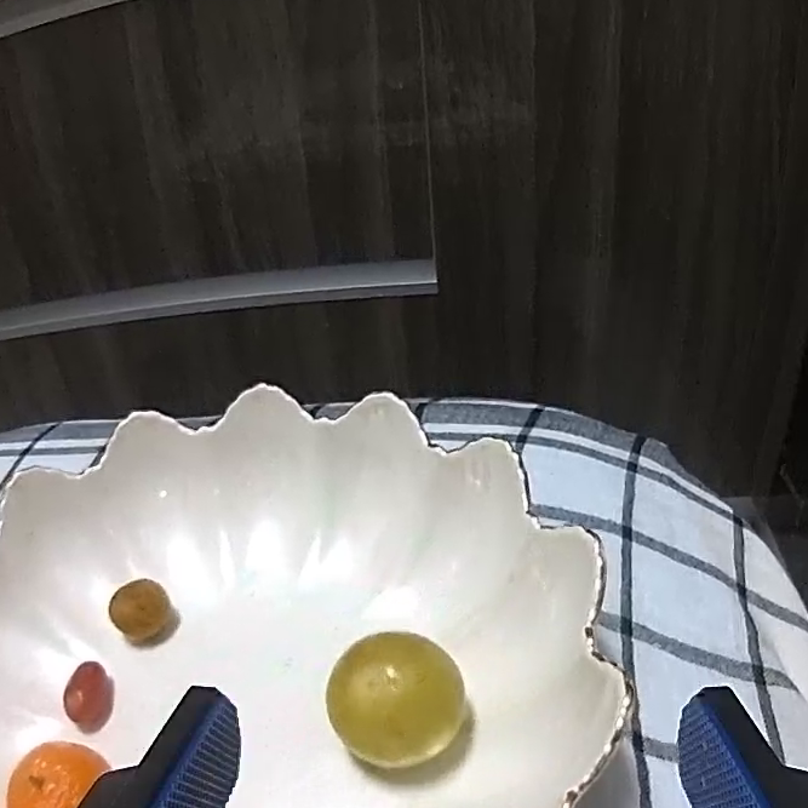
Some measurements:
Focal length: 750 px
Planning a pinch grasp: is the speckled yellow-brown fruit near [397, 704] narrower than the 10 cm finger gap?
[A] Yes
[B] No
=> [A] Yes
the white scalloped bowl vs the speckled yellow-brown fruit near [397, 704], which is further away
[A] the speckled yellow-brown fruit
[B] the white scalloped bowl
=> [B] the white scalloped bowl
